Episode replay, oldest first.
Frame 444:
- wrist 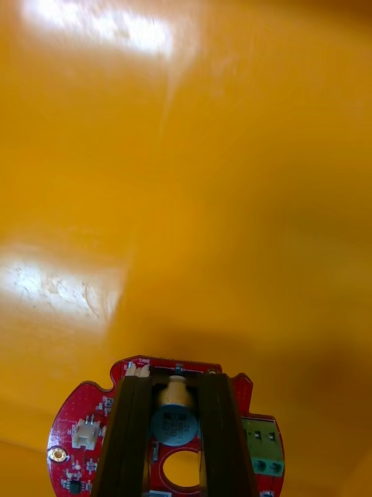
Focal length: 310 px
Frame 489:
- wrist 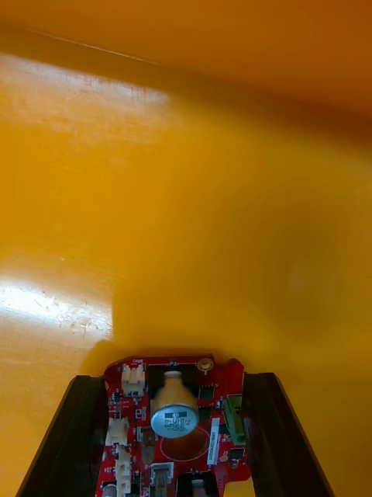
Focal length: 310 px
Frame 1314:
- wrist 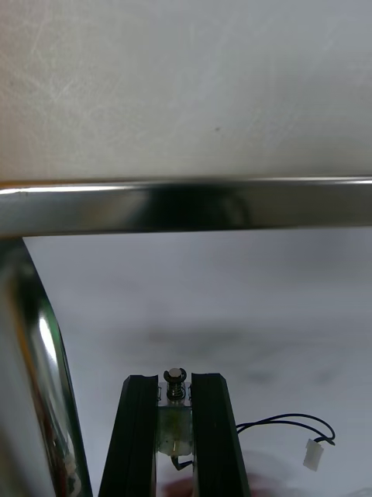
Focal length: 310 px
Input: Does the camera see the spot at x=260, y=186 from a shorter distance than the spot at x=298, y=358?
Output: Yes.
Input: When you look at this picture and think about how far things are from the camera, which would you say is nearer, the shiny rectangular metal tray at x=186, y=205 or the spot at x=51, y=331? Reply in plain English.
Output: The shiny rectangular metal tray at x=186, y=205, it seems.
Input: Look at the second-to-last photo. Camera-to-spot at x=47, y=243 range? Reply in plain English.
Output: Close to 106 mm.
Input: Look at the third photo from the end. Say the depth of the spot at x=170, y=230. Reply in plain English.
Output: 127 mm or so.
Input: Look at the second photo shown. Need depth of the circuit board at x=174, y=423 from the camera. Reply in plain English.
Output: 98 mm.
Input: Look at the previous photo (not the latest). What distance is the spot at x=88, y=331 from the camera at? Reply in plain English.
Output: Depth: 118 mm.
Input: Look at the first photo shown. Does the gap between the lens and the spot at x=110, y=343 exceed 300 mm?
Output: No.
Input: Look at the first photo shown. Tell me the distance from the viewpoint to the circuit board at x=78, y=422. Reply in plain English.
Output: About 110 mm.
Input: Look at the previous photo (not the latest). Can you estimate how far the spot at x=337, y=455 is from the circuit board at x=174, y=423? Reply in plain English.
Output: Looks like 87 mm.
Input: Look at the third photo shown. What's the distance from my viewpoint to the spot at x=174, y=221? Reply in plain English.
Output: Somewhere near 69 mm.
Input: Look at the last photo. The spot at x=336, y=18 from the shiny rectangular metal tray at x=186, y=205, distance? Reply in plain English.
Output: Roughly 66 mm in a straight line.
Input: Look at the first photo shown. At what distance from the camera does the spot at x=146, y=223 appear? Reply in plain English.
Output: Maybe 127 mm.
